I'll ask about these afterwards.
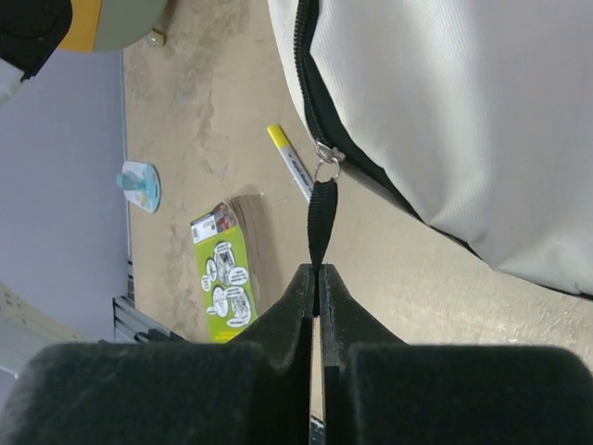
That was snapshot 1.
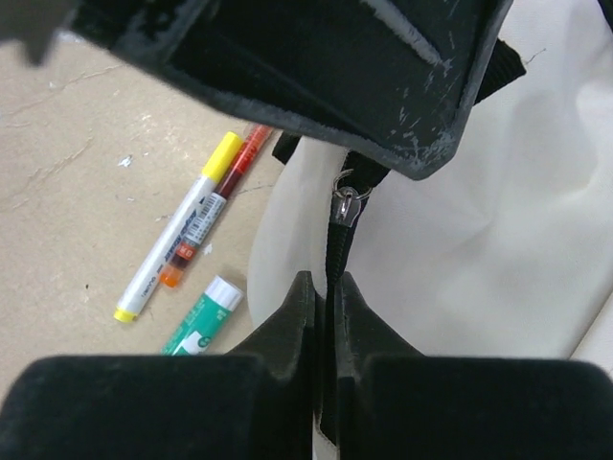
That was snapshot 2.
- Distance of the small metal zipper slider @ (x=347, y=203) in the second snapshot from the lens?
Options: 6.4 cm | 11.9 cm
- 11.9 cm
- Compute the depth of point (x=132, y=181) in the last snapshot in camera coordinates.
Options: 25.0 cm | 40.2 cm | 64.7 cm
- 25.0 cm
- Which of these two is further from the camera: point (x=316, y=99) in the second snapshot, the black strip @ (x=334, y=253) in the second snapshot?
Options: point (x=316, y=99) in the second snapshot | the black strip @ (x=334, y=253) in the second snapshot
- the black strip @ (x=334, y=253) in the second snapshot
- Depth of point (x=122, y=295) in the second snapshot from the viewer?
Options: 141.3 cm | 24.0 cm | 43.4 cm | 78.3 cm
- 24.0 cm
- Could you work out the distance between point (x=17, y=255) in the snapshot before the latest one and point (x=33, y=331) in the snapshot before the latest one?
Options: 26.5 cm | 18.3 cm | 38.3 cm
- 38.3 cm
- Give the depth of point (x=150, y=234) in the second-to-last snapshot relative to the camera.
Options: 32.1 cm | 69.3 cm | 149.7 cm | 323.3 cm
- 69.3 cm
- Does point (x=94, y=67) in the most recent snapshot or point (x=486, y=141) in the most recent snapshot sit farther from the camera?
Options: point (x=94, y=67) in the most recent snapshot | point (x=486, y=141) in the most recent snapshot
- point (x=94, y=67) in the most recent snapshot
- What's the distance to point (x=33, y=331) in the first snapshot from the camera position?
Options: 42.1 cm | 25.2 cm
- 42.1 cm
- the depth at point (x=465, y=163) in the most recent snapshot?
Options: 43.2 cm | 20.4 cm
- 20.4 cm
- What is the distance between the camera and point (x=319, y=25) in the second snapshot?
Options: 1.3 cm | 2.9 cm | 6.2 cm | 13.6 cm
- 6.2 cm
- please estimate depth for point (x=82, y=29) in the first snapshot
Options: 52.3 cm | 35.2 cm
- 52.3 cm
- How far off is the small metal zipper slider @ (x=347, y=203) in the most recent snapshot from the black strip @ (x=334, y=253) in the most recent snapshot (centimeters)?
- 1.5 cm.
